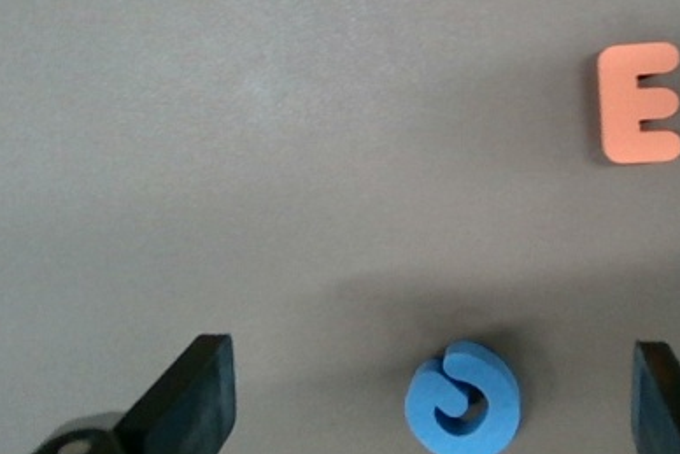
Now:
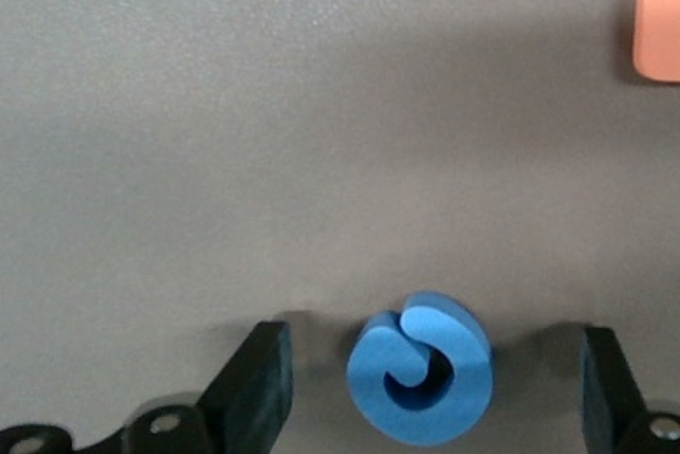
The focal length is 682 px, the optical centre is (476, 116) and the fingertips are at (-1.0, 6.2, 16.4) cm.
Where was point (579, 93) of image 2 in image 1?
[562, 176]
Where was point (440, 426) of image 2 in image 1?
[482, 447]
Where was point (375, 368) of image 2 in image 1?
[427, 404]
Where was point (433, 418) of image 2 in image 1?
[476, 440]
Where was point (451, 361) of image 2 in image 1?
[485, 395]
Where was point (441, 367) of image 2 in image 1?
[477, 400]
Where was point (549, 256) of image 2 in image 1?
[554, 305]
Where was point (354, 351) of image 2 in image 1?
[409, 391]
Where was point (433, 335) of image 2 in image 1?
[469, 375]
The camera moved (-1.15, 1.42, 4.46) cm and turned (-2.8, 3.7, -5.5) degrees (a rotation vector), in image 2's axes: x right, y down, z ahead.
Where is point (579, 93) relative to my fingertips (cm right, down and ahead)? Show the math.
Match in image 1: (562, 176)
Lens distortion: small
Without the rotation = (562, 176) rotated by (2.8, -3.7, 5.5) degrees = (513, 148)
Shift in x = 513 - 579 = -66 px
Pixels from centre = 513 - 476 = 37 px
Depth = (focal length * move right - pixels from centre * move ahead) / shift = (682 * (-1.15) - 37 * 4.46) / (-66) = (-784.3 - 165.02) / (-66) = -949.32 / (-66) = 14.4 cm
Right of the camera = (x - centre x) * depth / focal length = (579 - 476) * 14.4 / 682 = 2.2 cm
Down from the camera = (y - centre y) * depth / focal length = (93 - 116) * 14.4 / 682 = -0.5 cm
Offset = (right, down, depth) - fingertips = (2.2, -0.5, 14.4) - (-1.0, 6.2, 16.4) = (3.2, -6.7, -2.0) cm
Would closing now pinch that exact spot? no
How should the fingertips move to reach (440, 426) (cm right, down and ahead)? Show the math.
Match in image 1: (482, 447)
Lens distortion: small
Without the rotation = (482, 447) rotated by (2.8, -3.7, 5.5) degrees = (409, 405)
Shift in x = 409 - 440 = -31 px
Pixels from centre = 409 - 476 = -67 px
Depth = (focal length * move right - pixels from centre * move ahead) / shift = (682 * (-1.15) - (-67) * 4.46) / (-31) = (-784.3 - (-298.82)) / (-31) = -485.48 / (-31) = 15.7 cm
Right of the camera = (x - centre x) * depth / focal length = (440 - 476) * 15.7 / 682 = -0.8 cm
Down from the camera = (y - centre y) * depth / focal length = (426 - 116) * 15.7 / 682 = 7.1 cm
Offset = (right, down, depth) - fingertips = (-0.8, 7.1, 15.7) - (-1.0, 6.2, 16.4) = (0.2, 0.9, -0.7) cm
Would closing now pinch that exact spot? yes
